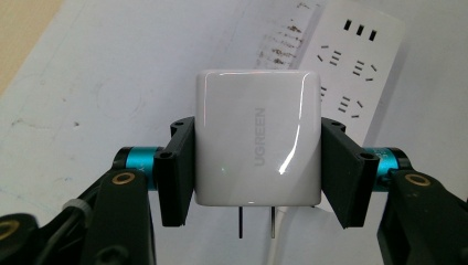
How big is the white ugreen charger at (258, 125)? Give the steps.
True size: about 4.5 cm
Edge pixels: (258, 71), (258, 205)
Apparent size = 205 - 71 = 134 px
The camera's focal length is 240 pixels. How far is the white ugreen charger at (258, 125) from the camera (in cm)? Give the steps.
Distance from the camera = focal length * true size / apparent size = 240 * 4.5 / 134 = 8.1 cm
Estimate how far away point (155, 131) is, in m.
0.259
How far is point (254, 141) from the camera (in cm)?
7.8
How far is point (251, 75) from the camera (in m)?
0.080
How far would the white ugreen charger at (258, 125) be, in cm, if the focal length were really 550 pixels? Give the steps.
Distance from the camera = focal length * true size / apparent size = 550 * 4.5 / 134 = 18.5 cm
